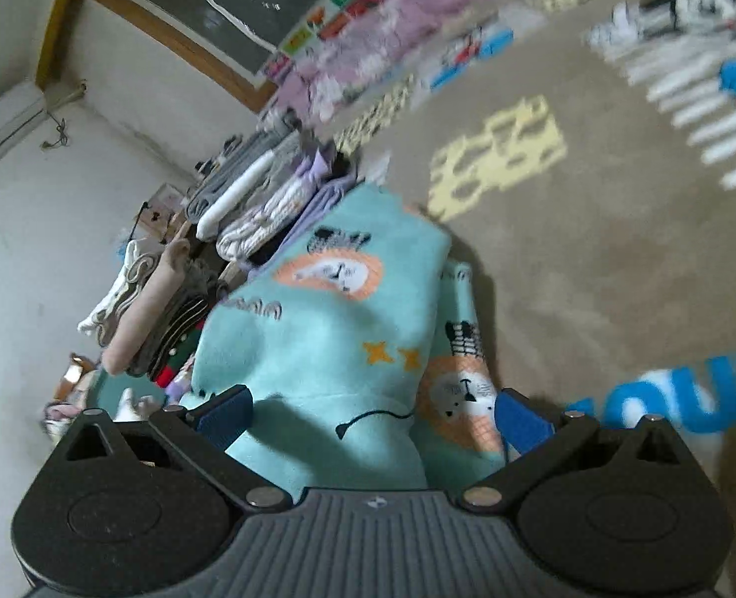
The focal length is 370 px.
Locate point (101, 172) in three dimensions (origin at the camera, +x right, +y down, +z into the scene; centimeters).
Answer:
(-164.3, -77.9, 174.3)

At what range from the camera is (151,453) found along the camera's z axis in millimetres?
76

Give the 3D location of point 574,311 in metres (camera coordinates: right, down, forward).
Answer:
(0.099, 0.006, 0.159)

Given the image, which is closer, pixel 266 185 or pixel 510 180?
pixel 510 180

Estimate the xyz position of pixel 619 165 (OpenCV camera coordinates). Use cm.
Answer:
(15.3, -8.2, 17.7)

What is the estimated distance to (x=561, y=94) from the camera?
264 mm

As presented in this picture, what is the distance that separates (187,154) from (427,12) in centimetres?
175.7

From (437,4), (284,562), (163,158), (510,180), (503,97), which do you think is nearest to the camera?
(284,562)

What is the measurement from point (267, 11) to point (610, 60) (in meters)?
1.748

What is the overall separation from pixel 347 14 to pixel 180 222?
4.606ft

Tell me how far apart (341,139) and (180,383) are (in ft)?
2.260

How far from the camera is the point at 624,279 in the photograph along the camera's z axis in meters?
0.144

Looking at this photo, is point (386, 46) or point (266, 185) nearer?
point (266, 185)

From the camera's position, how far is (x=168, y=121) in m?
1.889

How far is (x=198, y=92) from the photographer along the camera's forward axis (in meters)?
1.722

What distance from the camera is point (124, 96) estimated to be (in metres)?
1.733

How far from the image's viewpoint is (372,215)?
11.01 inches

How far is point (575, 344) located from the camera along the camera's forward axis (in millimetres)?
149

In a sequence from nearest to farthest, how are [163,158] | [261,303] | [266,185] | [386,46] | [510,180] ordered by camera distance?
[261,303]
[510,180]
[266,185]
[386,46]
[163,158]

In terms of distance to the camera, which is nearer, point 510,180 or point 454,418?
point 454,418

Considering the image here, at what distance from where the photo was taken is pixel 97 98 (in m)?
1.724

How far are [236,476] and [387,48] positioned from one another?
1.414m

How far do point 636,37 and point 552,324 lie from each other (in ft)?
1.048
